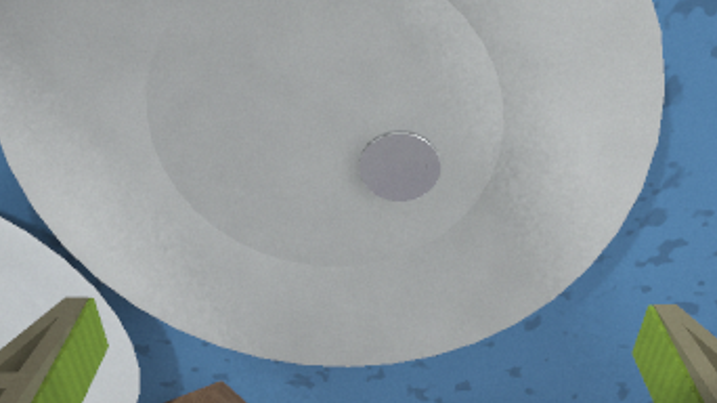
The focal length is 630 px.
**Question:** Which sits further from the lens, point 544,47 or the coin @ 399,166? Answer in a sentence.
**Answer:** Of the coin @ 399,166 and point 544,47, the camera is farther from the coin @ 399,166.

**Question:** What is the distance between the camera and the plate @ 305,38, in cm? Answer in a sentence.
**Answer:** The plate @ 305,38 lies at roughly 17.3 cm from the camera.

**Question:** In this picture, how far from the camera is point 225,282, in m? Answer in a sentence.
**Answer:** Point 225,282 lies at roughly 0.221 m from the camera.

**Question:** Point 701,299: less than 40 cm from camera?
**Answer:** yes

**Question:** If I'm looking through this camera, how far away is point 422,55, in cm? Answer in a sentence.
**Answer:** From the viewpoint of this photo, point 422,55 is 17.4 cm away.

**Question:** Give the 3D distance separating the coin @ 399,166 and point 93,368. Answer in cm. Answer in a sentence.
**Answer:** Going straight from the coin @ 399,166 to point 93,368 covers 10.3 cm.

